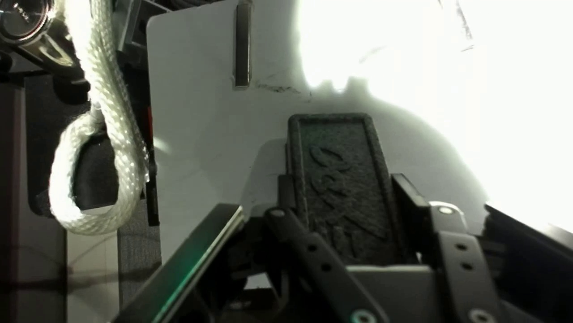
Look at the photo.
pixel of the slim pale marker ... Not in the image.
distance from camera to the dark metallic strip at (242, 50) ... 0.23 m.
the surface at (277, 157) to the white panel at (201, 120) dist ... 0.06 m.
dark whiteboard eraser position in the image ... (338, 166)
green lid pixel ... No green lid in this image.
